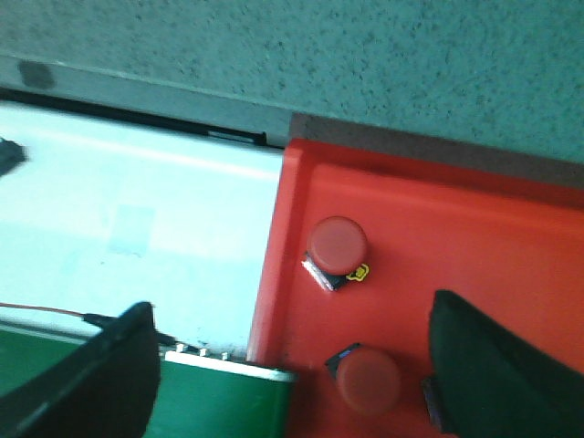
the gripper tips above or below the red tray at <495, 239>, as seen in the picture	Below
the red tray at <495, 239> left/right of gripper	Right
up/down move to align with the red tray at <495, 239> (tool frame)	Down by 76mm
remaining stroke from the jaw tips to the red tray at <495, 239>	224mm
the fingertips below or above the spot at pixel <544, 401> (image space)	Above
